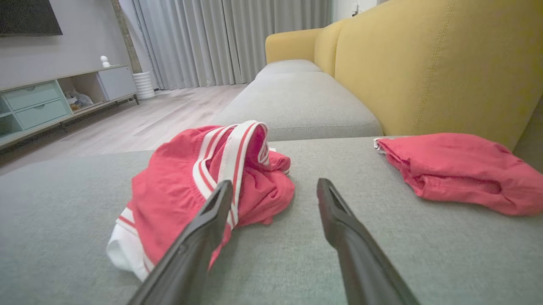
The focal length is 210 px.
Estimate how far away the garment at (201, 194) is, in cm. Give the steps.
Actual span ≈ 18.1 cm
Edges: (110, 258), (268, 147)
Span in the image = √((268 − 110)² + (258 − 147)²) = 193 px
Distance = focal length × actual span / span in the image = 210 × 18.1 / 193 = 19.7 cm
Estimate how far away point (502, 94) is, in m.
0.45
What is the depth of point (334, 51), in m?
1.45
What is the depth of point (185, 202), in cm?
17.9
